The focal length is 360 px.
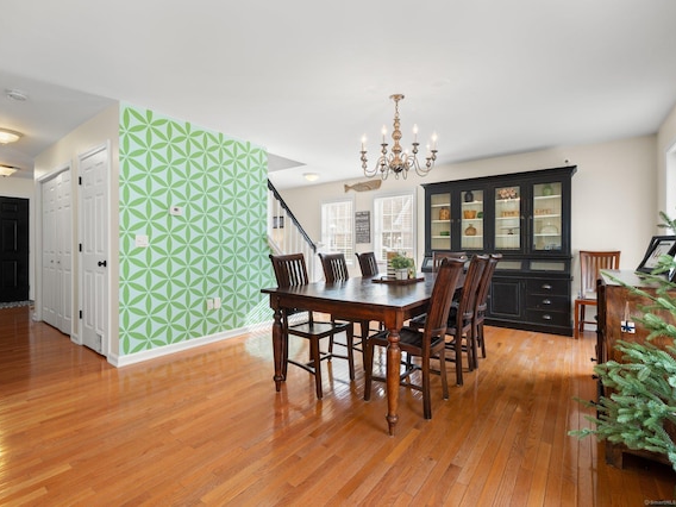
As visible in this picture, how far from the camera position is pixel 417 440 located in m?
2.11

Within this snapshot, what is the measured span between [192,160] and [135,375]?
2246 millimetres

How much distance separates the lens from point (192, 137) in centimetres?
390

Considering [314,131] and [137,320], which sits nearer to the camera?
[137,320]

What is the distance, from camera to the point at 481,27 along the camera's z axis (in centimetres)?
223

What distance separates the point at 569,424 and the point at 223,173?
13.0 ft

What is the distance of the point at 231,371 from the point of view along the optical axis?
318 centimetres

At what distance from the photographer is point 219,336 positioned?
165 inches

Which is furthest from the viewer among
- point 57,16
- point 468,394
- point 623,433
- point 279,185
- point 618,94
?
point 279,185

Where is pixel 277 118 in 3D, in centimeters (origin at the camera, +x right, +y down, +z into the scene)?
(-63, -140, 374)

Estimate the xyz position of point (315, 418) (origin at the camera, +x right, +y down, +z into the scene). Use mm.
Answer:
(-147, 1074, 2356)

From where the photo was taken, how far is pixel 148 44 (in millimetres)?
2353

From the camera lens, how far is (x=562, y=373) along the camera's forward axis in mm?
3219

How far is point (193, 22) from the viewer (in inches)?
83.7

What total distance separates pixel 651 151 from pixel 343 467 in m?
5.04

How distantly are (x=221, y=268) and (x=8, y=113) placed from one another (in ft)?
8.41

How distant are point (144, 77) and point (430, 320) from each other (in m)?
2.85

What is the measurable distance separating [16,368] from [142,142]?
2380mm

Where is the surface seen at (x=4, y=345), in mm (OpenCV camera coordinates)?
(-3695, 1020, 3880)

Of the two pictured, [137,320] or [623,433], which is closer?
[623,433]

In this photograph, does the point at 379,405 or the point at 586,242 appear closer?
the point at 379,405

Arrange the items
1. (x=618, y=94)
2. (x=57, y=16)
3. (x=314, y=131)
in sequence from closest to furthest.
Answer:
(x=57, y=16), (x=618, y=94), (x=314, y=131)

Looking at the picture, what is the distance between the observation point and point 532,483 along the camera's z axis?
5.76 feet
